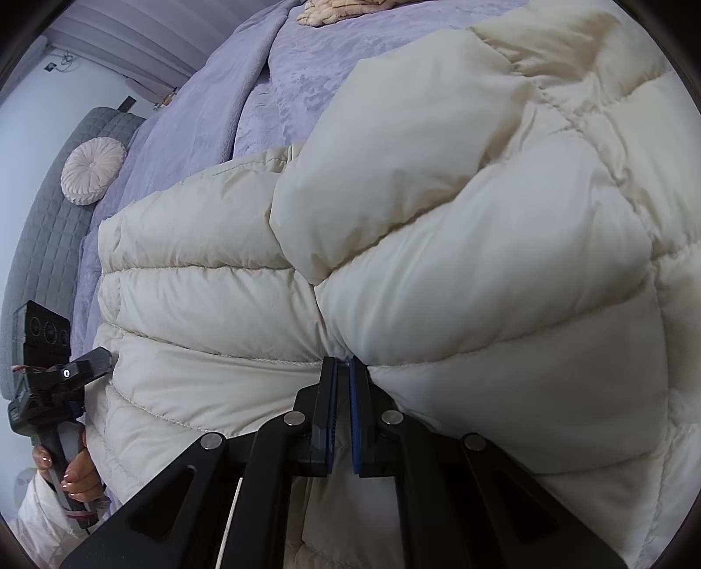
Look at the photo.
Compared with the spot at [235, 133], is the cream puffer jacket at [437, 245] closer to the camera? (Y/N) Y
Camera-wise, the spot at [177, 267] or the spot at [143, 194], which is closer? the spot at [177, 267]
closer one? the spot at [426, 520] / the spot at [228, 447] the spot at [426, 520]
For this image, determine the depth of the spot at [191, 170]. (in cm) ~25.6 cm
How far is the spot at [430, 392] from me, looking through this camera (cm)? ~7.5 cm
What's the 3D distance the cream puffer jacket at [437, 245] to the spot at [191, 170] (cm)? ~31.6 cm
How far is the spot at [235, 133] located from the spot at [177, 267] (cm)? ~19.6 cm
